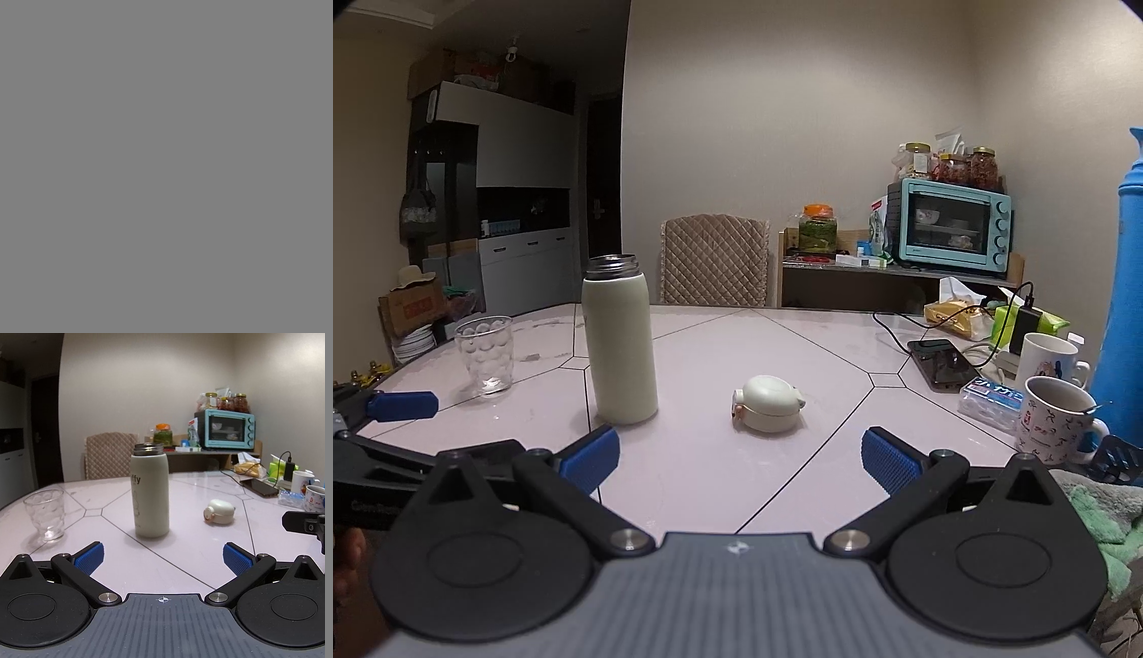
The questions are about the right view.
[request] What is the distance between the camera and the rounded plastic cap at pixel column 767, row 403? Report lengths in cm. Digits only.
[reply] 35
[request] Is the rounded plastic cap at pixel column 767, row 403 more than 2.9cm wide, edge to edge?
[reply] yes
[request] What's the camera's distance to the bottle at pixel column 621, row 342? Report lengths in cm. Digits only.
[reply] 34
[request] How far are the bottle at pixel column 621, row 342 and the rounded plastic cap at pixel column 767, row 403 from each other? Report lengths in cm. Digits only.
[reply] 15
